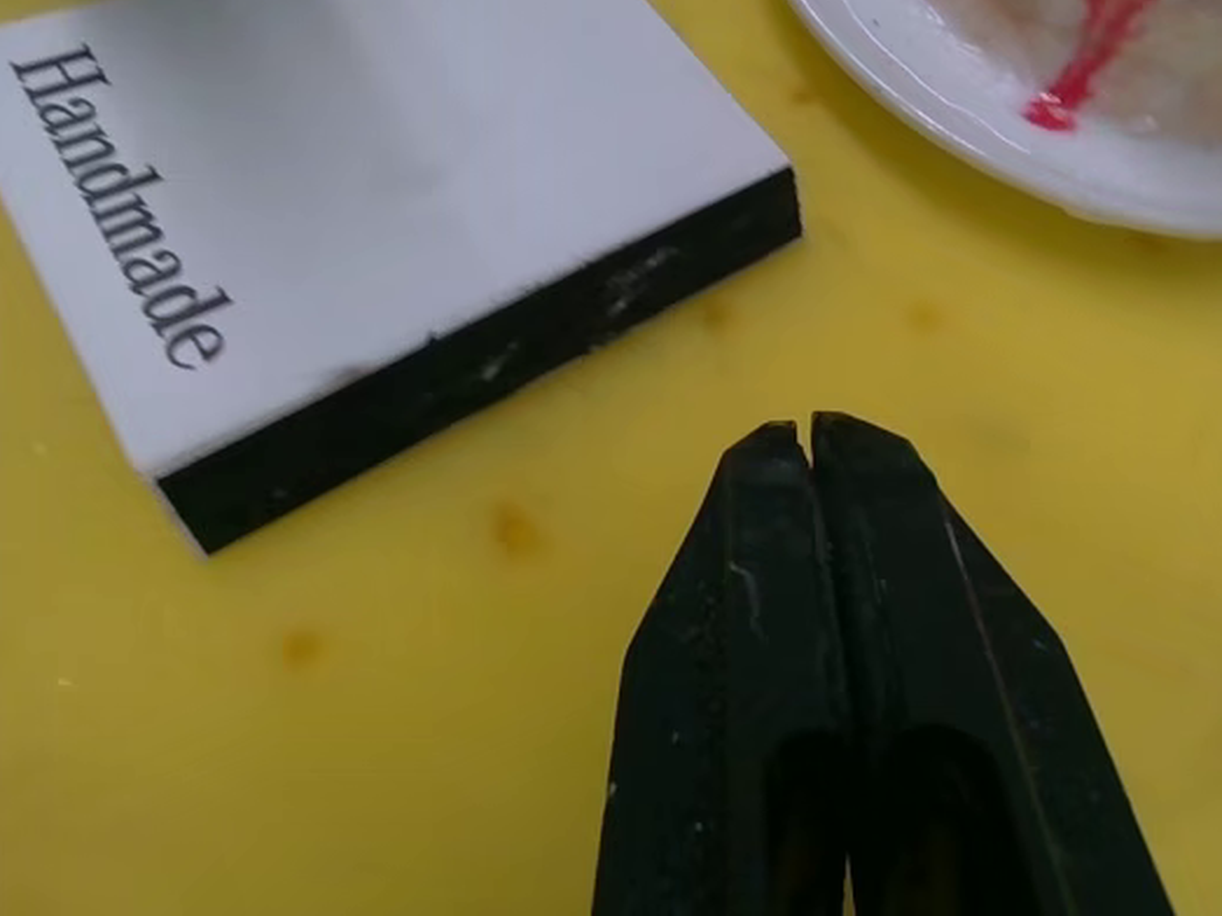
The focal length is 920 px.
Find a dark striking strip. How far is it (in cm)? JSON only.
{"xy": [314, 449], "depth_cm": 10.3}
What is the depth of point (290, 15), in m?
0.124
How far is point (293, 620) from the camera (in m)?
0.102
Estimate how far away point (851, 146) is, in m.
0.148
